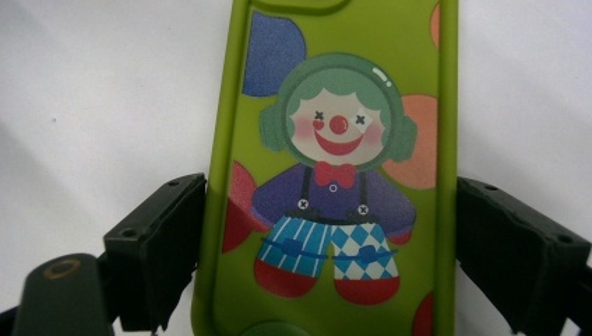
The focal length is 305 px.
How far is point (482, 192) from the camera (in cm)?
7.3
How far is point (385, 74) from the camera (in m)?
0.085
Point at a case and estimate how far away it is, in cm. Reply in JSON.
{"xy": [336, 174], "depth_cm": 8.1}
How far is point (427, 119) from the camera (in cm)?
8.3
